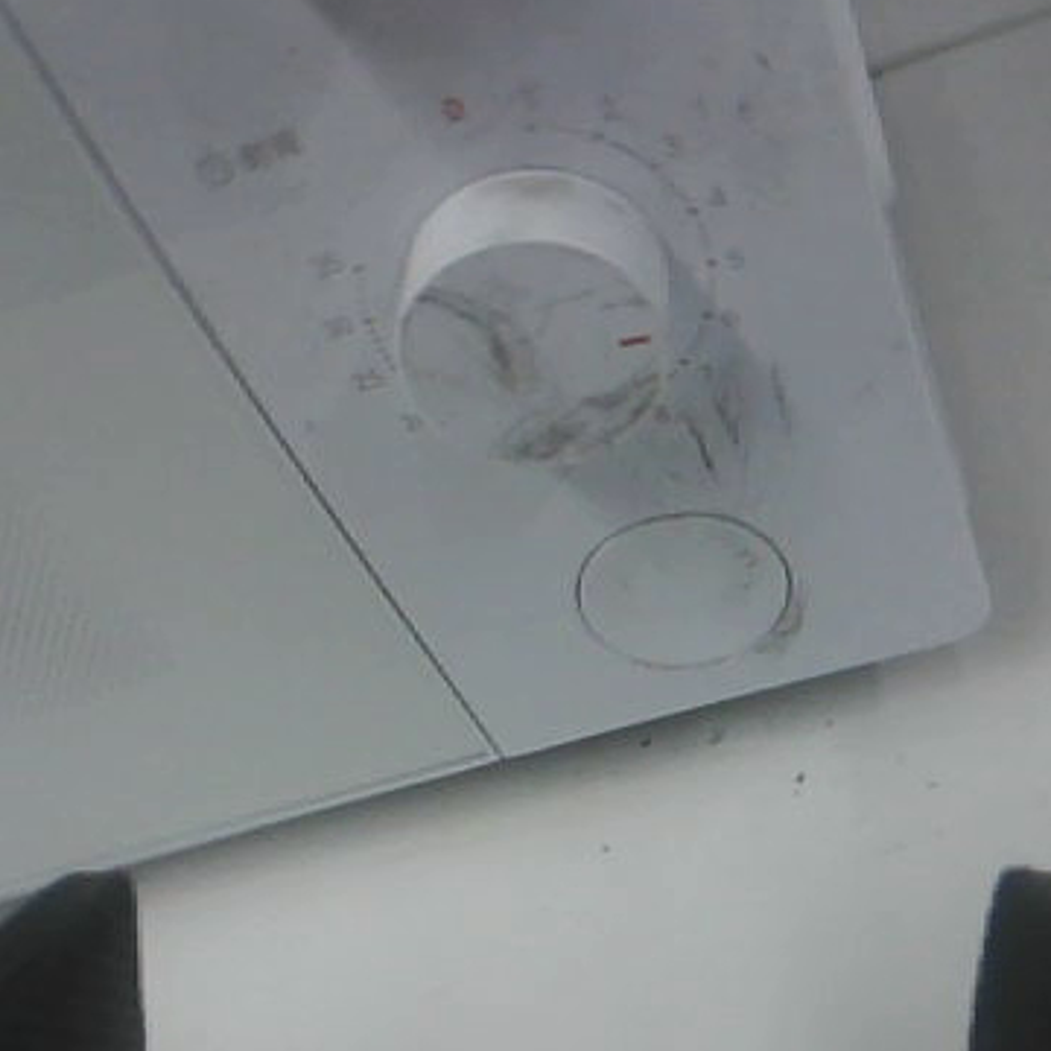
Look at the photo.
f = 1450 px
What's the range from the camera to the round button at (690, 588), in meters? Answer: It's 0.241 m away.
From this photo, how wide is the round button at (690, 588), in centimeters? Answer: About 3.5 cm, judging by the image.
